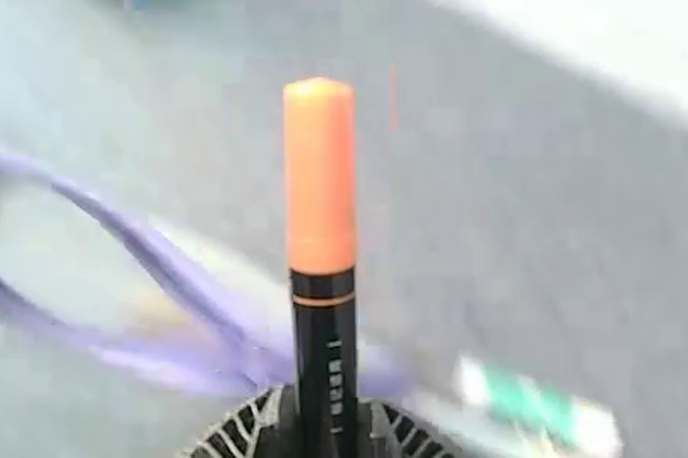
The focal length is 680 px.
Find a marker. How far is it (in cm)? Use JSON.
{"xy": [321, 186], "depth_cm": 10.6}
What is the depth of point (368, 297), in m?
0.419
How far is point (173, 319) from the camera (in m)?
0.421
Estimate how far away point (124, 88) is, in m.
0.539
